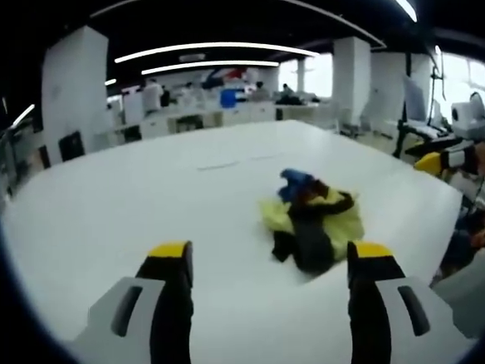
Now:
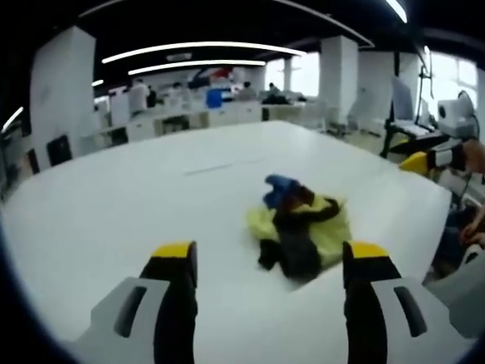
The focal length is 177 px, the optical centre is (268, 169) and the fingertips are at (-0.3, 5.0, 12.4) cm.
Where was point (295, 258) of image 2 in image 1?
[308, 249]
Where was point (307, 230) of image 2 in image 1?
[321, 223]
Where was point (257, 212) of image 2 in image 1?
[272, 205]
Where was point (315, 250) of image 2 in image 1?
[329, 243]
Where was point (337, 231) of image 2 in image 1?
[350, 223]
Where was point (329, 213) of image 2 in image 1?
[342, 206]
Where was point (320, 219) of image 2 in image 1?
[334, 212]
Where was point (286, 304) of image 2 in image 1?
[297, 297]
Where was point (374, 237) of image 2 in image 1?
[386, 236]
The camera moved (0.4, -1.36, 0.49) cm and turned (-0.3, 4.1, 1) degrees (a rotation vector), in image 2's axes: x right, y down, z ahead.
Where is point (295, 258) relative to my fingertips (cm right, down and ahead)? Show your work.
Same point in image 1: (308, 249)
Lens distortion: too large to triangulate
Depth by eye ≈ 21.0 cm
Right of the camera ≈ 3.5 cm
Down from the camera ≈ 11.6 cm
Offset = (right, down, depth) - fingertips = (3.5, 11.6, 21.0) - (-0.3, 5.0, 12.4) = (3.8, 6.6, 8.6) cm
Between the fingers? no
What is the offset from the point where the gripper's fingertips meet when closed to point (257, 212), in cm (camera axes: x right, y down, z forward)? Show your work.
Same point in image 1: (272, 205)
Lens distortion: small
With the camera's turn undone = (272, 205) rotated by (0.3, -4.1, -1) degrees = (260, 204)
Parallax in y = 204 - 212 = -8 px, too small to triangulate
Depth by eye ≈ 30.4 cm
Right of the camera = (x - centre x) * depth / focal length = (257 - 268) * 30.4 / 177 = -1.9 cm
Down from the camera = (y - centre y) * depth / focal length = (212 - 169) * 30.4 / 177 = 7.4 cm
Offset = (right, down, depth) - fingertips = (-1.9, 7.4, 30.4) - (-0.3, 5.0, 12.4) = (-1.6, 2.4, 18.0) cm
Between the fingers? no
